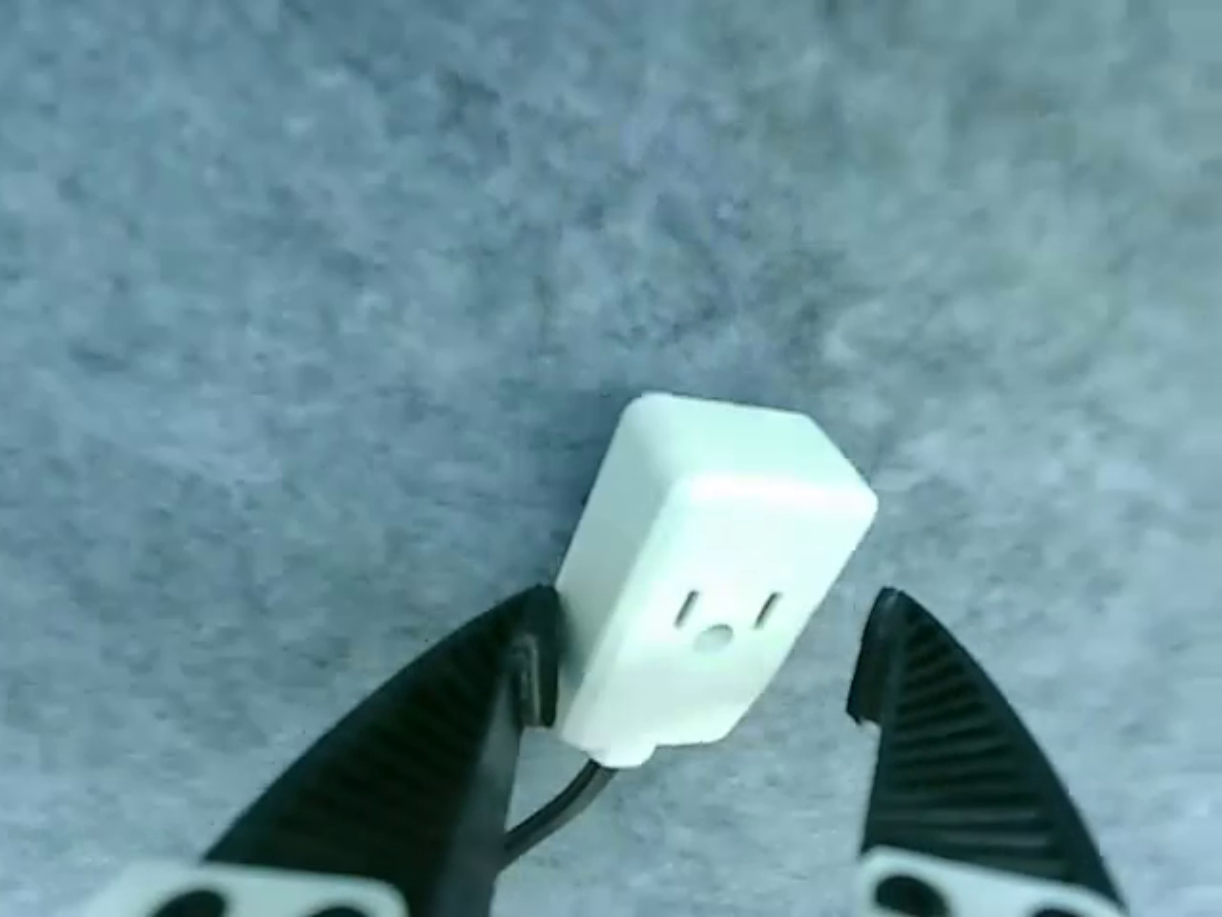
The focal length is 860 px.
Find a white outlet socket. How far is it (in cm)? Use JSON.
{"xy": [711, 562], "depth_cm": 10.1}
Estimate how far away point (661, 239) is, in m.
0.10
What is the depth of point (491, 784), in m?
0.10
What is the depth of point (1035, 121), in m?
0.10
